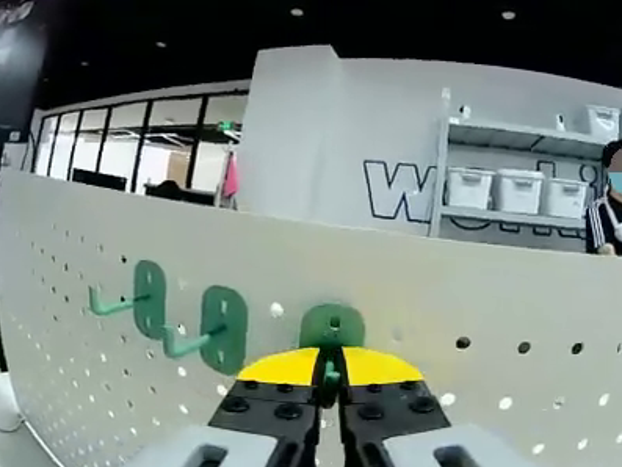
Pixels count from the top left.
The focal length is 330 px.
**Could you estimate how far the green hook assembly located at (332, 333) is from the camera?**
12.5 centimetres

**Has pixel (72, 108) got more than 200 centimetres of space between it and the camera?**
yes

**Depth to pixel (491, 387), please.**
11.0 centimetres

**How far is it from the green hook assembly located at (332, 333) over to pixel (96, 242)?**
16.2 centimetres

